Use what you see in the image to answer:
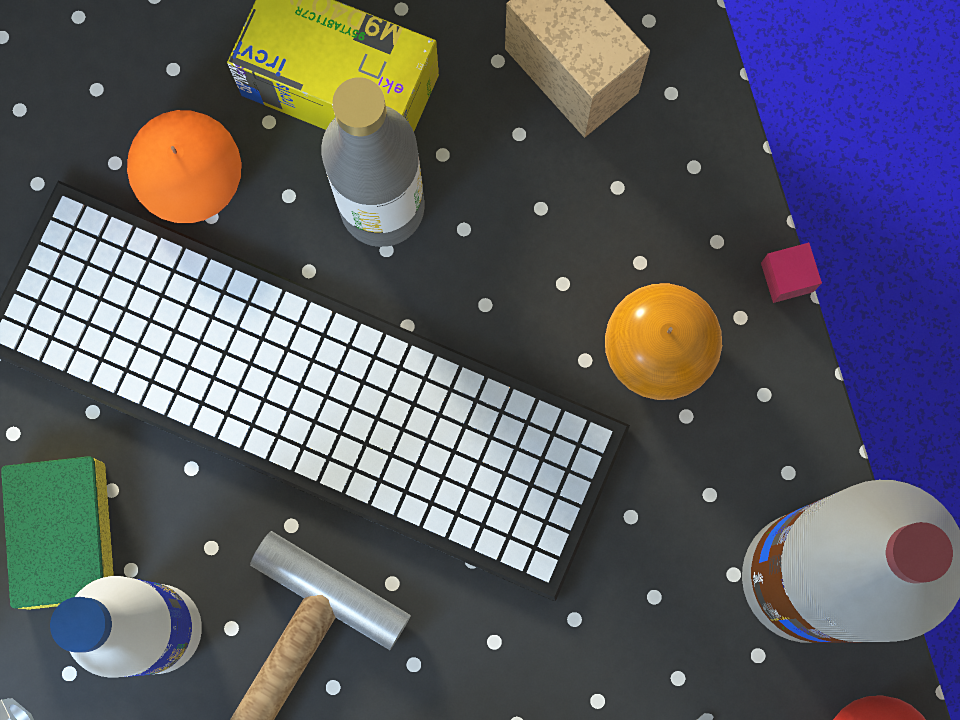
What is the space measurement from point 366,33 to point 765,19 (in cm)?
87.6

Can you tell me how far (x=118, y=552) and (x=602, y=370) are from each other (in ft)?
1.163

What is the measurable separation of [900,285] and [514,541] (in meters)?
0.862

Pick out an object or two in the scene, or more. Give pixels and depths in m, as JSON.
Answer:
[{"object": "bottle", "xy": [856, 566], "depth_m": 0.895}]

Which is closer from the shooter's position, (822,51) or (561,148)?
(561,148)

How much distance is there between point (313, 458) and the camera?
115.8cm

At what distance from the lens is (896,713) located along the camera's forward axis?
109.0 cm

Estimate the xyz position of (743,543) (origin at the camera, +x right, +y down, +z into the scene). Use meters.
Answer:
(0.180, 0.125, 1.165)

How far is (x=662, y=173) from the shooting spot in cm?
120.8

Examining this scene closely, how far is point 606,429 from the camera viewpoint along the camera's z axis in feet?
3.809

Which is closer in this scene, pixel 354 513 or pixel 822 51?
pixel 354 513

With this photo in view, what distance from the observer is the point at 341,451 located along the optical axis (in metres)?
1.159

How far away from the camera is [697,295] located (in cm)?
114.0

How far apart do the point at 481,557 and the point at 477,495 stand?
0.042 meters

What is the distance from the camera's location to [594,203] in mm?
1205

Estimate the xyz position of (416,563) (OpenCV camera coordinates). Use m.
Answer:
(-0.043, 0.139, 1.163)

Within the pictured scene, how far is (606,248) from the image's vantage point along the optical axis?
1.199 meters
